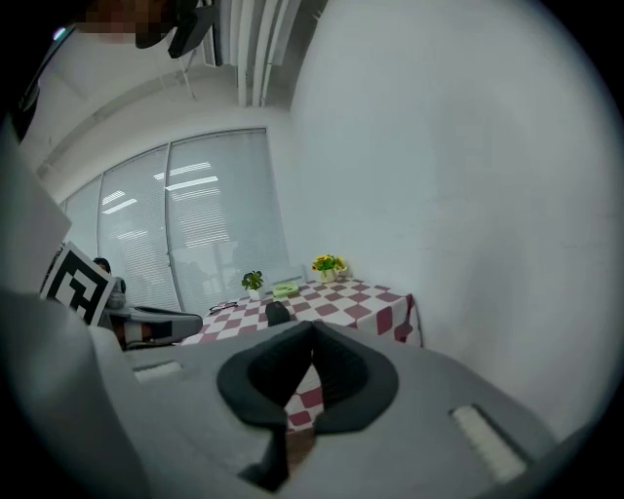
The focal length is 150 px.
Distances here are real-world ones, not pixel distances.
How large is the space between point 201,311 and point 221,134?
1.762 meters

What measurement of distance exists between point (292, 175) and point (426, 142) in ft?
4.136

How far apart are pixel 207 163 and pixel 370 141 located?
4.819 ft

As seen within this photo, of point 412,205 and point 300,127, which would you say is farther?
point 300,127

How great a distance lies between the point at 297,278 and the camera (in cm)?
131.4

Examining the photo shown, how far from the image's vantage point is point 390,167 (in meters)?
0.444

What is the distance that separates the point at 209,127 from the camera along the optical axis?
109.3 centimetres

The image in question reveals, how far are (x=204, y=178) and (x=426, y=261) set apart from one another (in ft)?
5.599

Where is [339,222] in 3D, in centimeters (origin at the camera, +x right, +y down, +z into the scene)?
(15.4, -15.1, 82.7)

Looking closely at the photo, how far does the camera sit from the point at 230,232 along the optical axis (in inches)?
47.09

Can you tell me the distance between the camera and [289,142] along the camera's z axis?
136.4 centimetres

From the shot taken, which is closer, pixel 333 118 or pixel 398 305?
pixel 398 305

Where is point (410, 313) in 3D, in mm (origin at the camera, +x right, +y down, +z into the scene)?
(337, 221, 428)

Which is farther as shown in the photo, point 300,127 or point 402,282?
point 300,127

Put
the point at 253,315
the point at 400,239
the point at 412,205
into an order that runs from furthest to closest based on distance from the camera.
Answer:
the point at 253,315 → the point at 400,239 → the point at 412,205

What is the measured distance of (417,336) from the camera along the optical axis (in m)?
0.410

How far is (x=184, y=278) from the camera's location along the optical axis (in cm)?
104.6

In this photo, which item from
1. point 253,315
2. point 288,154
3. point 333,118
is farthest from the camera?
point 288,154

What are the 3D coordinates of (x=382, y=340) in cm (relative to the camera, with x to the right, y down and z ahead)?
(4.2, 5.5, 7.5)

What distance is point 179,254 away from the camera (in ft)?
3.409

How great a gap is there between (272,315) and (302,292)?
0.334 meters

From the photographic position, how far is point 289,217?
1343 mm

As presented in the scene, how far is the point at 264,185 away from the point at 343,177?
892 millimetres
